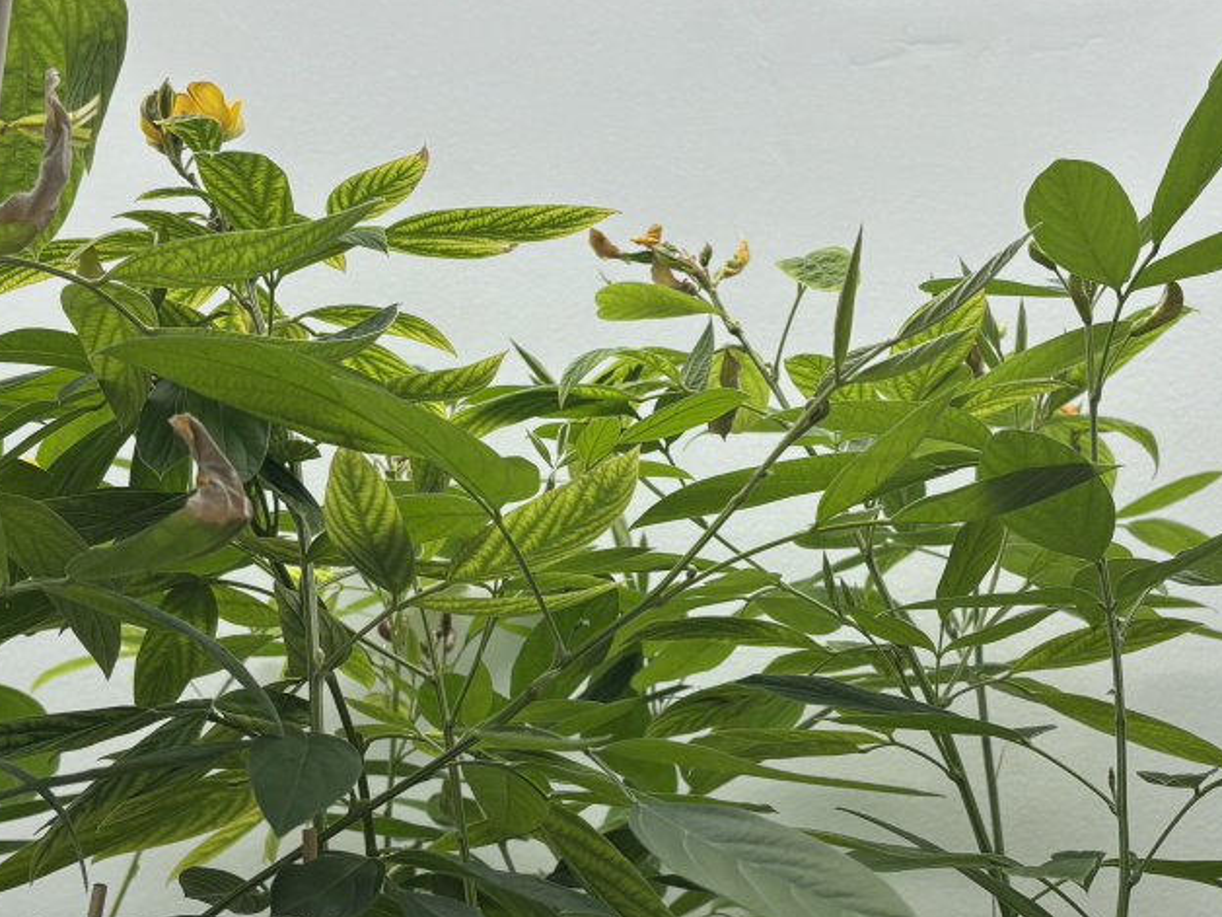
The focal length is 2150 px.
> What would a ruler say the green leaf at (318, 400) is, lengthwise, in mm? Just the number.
79
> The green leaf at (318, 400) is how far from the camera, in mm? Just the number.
421
